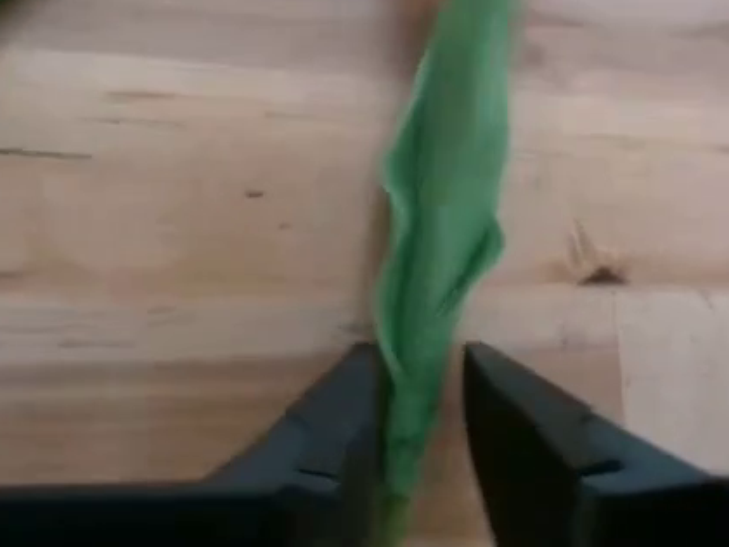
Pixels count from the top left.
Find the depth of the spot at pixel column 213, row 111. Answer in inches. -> 4.5 inches
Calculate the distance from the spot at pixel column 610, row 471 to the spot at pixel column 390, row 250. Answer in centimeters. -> 6.6 centimeters
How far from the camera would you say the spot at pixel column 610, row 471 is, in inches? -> 2.3 inches
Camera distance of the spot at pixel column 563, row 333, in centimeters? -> 12.6 centimeters
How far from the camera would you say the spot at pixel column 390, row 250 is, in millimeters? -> 117 millimeters
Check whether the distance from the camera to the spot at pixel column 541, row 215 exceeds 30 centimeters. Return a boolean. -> False
